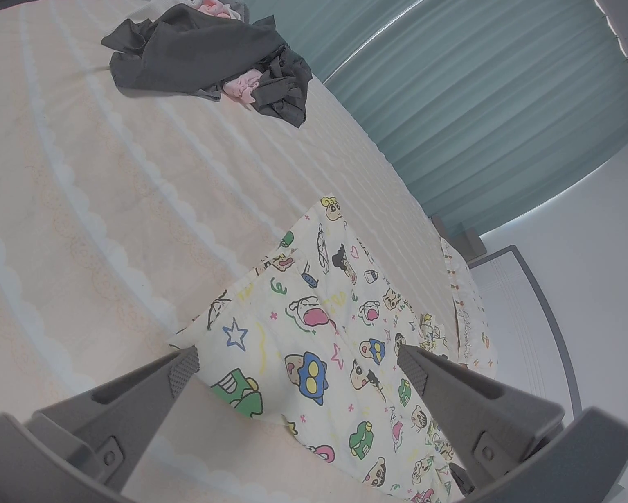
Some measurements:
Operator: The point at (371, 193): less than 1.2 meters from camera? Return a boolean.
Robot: True
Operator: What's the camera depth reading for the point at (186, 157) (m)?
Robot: 0.201 meters.
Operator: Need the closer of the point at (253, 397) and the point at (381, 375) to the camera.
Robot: The point at (253, 397).
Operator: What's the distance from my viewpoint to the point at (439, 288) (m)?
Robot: 0.738 meters.
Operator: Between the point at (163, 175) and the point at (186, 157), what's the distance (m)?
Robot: 0.043 meters.
